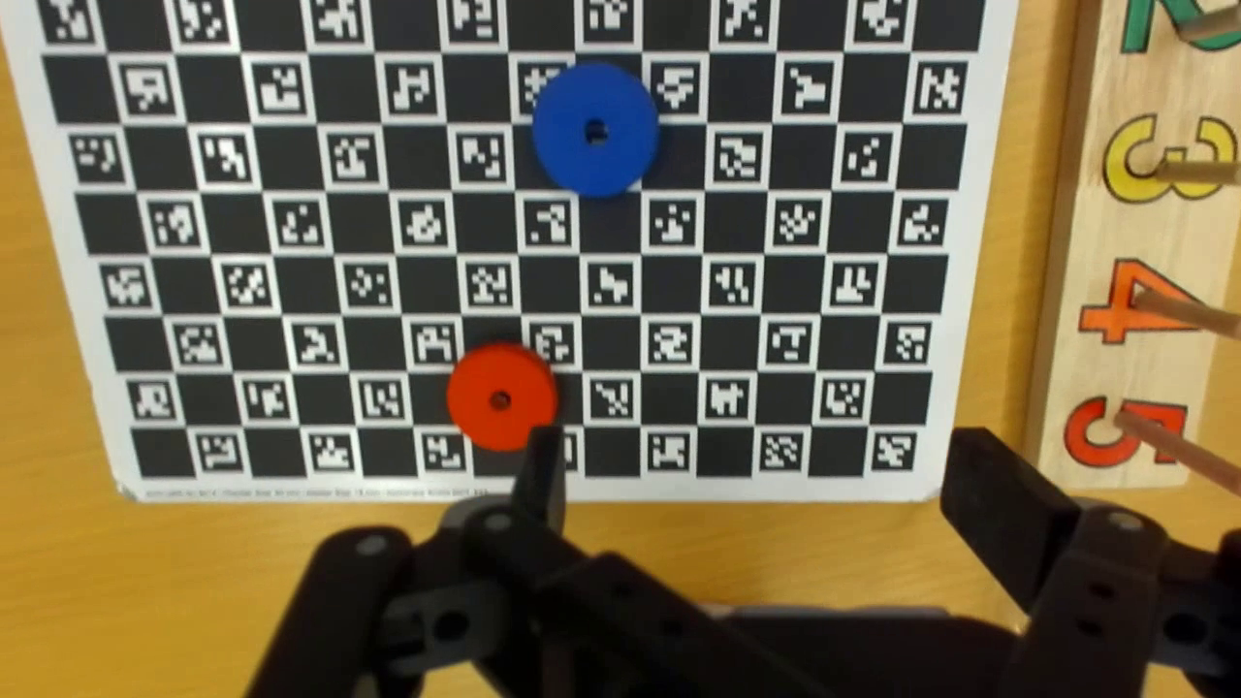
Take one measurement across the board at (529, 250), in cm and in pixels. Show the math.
Real size ≈ 29.8 cm
Edge pixels: (56, 250), (977, 250)
Apparent size = 977 - 56 = 921 px
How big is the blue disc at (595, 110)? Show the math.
Real size ≈ 3.7 cm
Edge pixels: (595, 63), (595, 196)
Apparent size = 196 - 63 = 133 px
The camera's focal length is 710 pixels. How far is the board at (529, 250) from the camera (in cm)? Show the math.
Depth = focal length · real size / apparent size = 710 · 29.8 / 921 = 23.0 cm
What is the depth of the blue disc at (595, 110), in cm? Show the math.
Depth = focal length · real size / apparent size = 710 · 3.7 / 133 = 19.8 cm
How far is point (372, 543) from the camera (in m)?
0.106
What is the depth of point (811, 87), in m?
0.215
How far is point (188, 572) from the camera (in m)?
0.274
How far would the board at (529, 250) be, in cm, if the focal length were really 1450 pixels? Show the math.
Depth = focal length · real size / apparent size = 1450 · 29.8 / 921 = 46.9 cm
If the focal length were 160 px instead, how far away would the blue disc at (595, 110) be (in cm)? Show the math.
Depth = focal length · real size / apparent size = 160 · 3.7 / 133 = 4.5 cm
